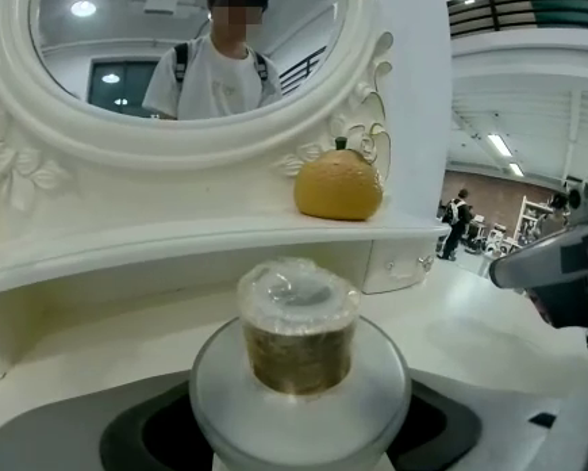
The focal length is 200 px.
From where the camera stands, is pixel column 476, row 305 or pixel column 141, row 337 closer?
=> pixel column 141, row 337
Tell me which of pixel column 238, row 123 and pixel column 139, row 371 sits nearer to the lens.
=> pixel column 139, row 371
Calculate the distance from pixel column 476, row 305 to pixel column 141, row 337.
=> roughly 416mm
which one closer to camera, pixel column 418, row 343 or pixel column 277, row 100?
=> pixel column 418, row 343
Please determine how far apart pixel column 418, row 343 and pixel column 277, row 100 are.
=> roughly 306mm
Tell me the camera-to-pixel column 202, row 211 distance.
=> roughly 217mm
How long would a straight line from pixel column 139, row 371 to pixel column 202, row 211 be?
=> roughly 165mm
